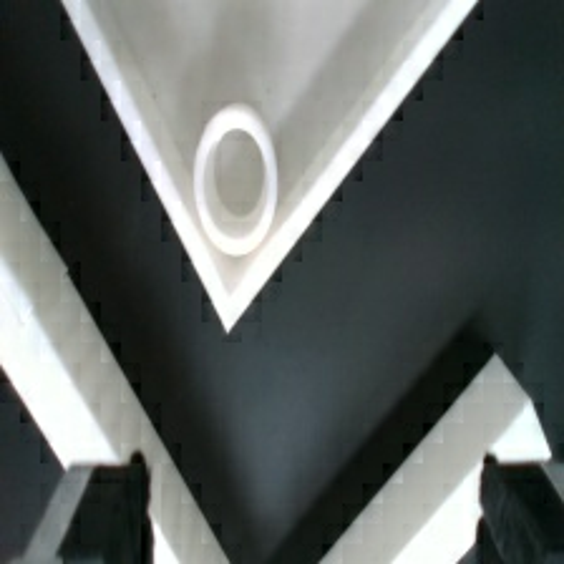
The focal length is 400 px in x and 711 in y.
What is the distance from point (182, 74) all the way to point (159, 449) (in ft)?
0.318

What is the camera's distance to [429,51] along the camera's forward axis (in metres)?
0.125

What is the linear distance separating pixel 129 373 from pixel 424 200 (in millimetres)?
141

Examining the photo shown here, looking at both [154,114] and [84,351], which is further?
[84,351]

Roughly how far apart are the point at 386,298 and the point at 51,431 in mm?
148

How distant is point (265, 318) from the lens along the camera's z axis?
0.600ft

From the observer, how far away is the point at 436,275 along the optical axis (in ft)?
0.594

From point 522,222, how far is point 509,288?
0.018 meters

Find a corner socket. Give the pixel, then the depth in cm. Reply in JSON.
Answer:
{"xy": [235, 177], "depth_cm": 15.9}

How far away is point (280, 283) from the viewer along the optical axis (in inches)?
7.07

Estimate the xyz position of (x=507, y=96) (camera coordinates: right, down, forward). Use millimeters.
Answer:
(93, -43, 168)

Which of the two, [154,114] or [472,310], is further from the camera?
[472,310]

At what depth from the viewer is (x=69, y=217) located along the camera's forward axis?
0.171 meters

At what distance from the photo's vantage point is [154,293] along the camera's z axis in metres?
0.179

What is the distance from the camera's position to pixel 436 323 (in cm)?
18.5

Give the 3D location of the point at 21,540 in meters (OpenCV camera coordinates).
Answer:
(-0.136, 0.076, 0.204)

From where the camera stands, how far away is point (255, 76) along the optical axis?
0.159m

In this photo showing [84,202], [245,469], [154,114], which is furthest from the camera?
[245,469]
